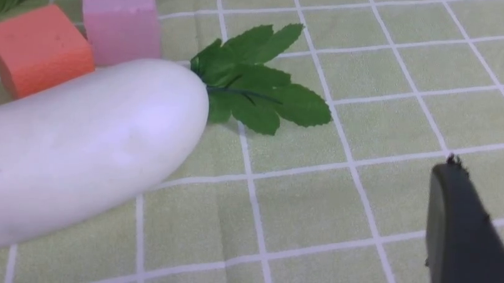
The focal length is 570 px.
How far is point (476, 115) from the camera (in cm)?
29.6
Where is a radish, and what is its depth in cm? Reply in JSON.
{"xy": [35, 158], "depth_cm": 19.8}
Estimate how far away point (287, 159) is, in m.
0.27
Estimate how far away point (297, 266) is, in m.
0.23
